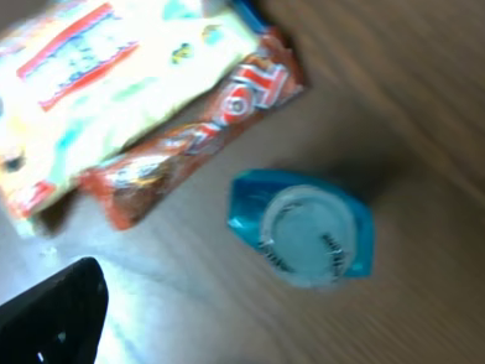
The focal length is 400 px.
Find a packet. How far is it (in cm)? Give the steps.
Pixel: (128, 183)
Opposite edges: (100, 205), (293, 58)
Size in pixels = sqrt((293 - 100)^2 + (205 - 58)^2) = 243 px
Real size ≈ 17.0 cm
Depth = focal length * real size / size in pixels = 400 * 17.0 / 243 = 28.0 cm
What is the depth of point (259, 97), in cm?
27.9
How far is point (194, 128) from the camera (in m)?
0.275
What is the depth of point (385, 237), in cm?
29.5
